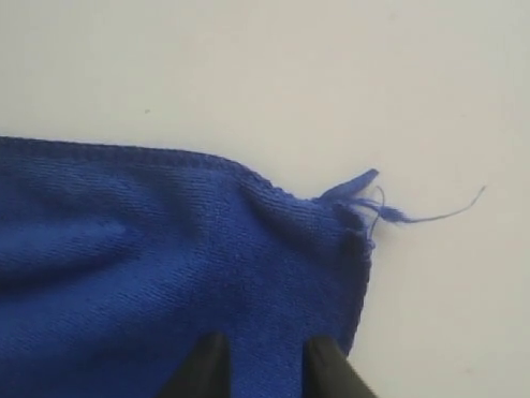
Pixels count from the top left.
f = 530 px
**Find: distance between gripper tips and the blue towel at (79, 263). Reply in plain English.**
About 9.4 centimeters from the blue towel at (79, 263).

